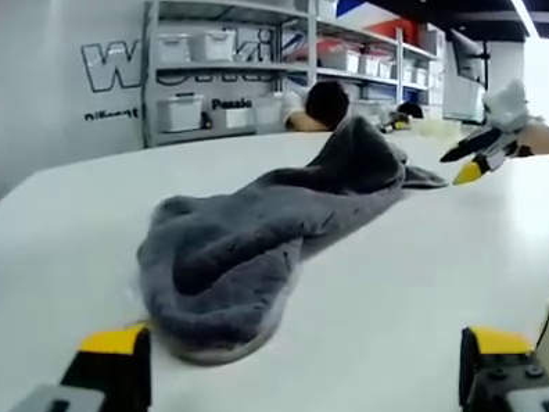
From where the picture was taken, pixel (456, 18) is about 377.6 centimeters away.
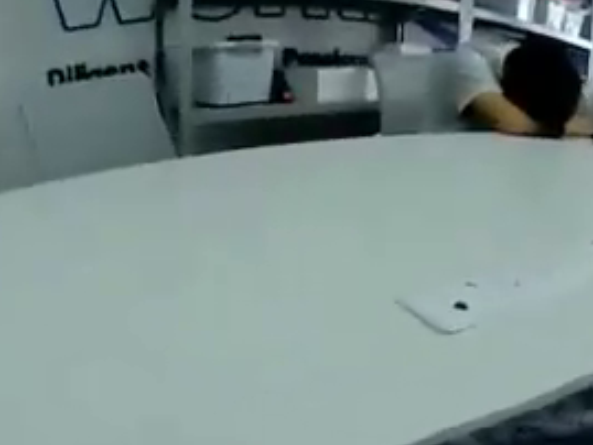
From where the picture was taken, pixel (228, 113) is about 194.3 centimeters away.
